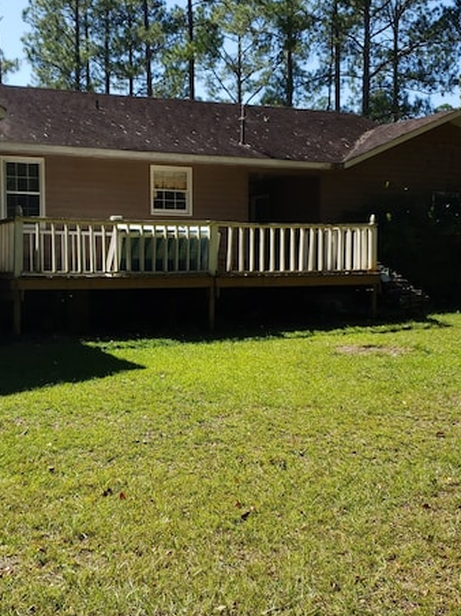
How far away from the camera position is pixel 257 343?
1075cm

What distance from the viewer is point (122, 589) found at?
3545 millimetres

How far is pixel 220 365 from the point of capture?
896 centimetres

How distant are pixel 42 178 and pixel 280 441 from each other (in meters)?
11.1

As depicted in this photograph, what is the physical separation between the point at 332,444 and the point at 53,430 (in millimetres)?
2405

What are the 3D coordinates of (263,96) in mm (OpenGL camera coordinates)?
(1673, 10804, -34999)

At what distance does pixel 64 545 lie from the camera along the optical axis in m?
3.99

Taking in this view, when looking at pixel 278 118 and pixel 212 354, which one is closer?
pixel 212 354

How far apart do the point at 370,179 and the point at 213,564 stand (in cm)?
1565

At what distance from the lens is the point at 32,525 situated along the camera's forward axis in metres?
4.22

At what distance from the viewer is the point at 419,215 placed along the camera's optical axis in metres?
18.2

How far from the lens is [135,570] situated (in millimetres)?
3739

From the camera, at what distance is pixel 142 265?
11.7 metres

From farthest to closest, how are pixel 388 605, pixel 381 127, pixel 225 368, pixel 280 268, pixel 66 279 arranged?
pixel 381 127 > pixel 280 268 > pixel 66 279 > pixel 225 368 > pixel 388 605

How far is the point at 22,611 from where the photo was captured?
3.32m

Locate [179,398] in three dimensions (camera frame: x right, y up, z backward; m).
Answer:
(-0.54, -0.93, -7.21)

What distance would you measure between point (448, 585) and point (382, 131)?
17.3 metres

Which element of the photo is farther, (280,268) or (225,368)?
(280,268)

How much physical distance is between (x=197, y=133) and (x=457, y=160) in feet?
23.7

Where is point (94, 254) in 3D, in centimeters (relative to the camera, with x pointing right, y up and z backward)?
(-231, 91, -1153)

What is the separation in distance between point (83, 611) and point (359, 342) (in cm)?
806

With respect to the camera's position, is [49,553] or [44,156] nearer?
[49,553]

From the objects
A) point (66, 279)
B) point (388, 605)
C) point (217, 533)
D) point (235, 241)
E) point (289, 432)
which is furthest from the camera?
point (235, 241)
